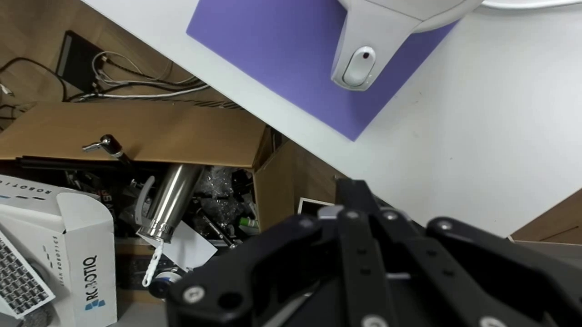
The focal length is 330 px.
Is the oval white switch located at x=359, y=67 nearer than 10 cm to the camera or not?
Answer: No
Say the depth of the cardboard box located at x=182, y=131. (in cm)
Answer: 90.2 cm
From this vantage point, how far off is the surface at x=416, y=301 (cm)?
Answer: 8.7 cm
What's the depth to the surface at x=242, y=31 (cm)?
Answer: 40.2 cm
